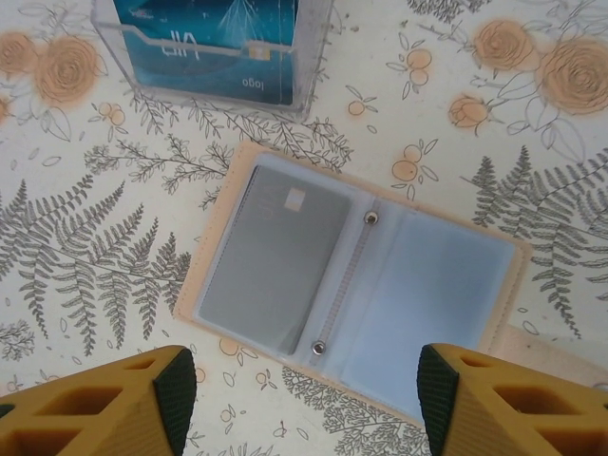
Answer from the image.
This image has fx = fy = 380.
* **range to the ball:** No ball visible.
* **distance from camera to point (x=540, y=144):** 18.8 centimeters.
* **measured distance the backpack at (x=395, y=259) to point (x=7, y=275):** Can't see any backpack.
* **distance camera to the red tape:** No red tape visible.
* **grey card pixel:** (x=271, y=256)
